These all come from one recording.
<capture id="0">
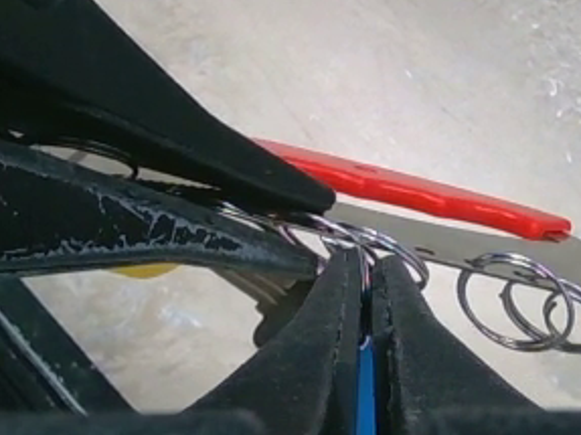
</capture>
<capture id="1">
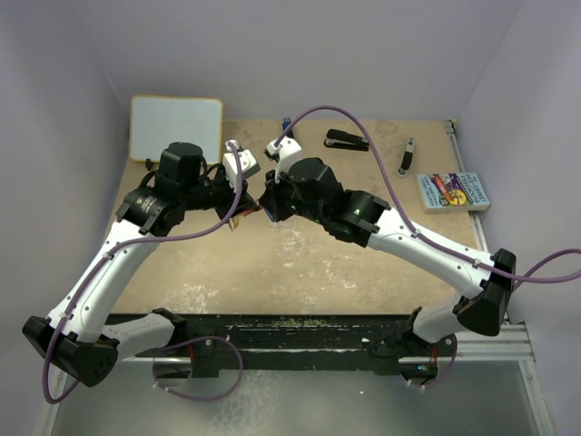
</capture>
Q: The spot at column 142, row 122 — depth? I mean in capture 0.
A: 12.1 cm
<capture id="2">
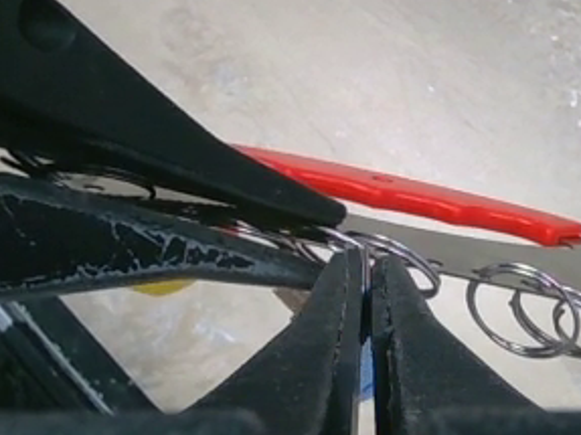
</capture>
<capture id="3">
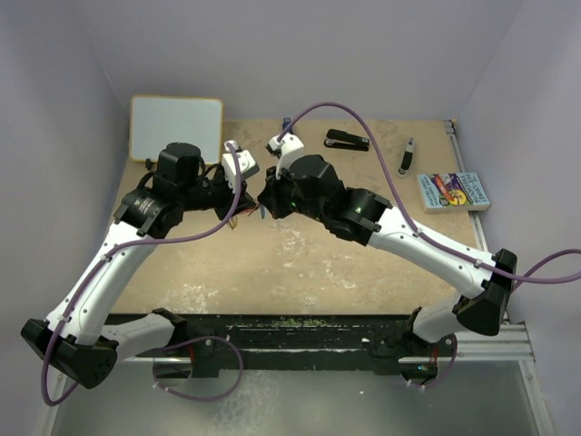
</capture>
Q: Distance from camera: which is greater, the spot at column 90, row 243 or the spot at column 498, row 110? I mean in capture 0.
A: the spot at column 498, row 110
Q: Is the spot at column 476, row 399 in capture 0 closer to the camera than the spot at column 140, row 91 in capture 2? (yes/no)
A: yes
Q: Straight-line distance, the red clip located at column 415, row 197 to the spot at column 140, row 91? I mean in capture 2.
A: 9.8 cm
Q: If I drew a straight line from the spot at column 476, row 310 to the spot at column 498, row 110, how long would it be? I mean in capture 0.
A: 11.2 cm
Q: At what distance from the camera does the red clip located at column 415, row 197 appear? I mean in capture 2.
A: 20.5 cm
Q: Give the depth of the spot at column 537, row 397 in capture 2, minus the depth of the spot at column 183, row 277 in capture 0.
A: -7.6 cm
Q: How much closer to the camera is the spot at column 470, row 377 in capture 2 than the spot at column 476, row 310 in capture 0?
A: 33.4 cm
